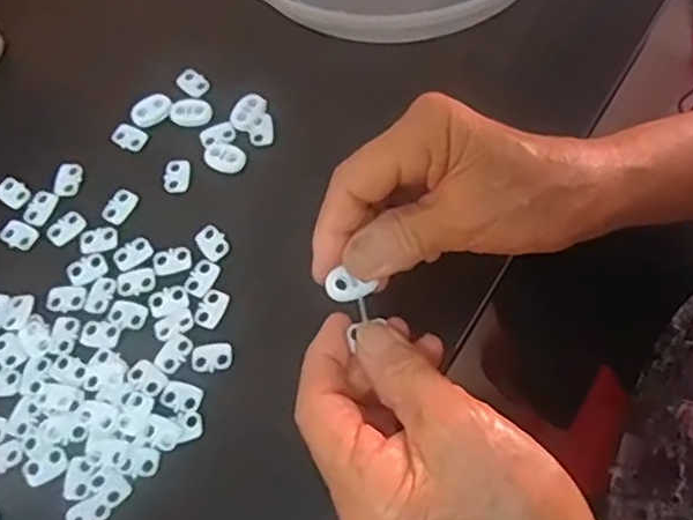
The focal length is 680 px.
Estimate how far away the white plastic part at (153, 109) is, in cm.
37.7
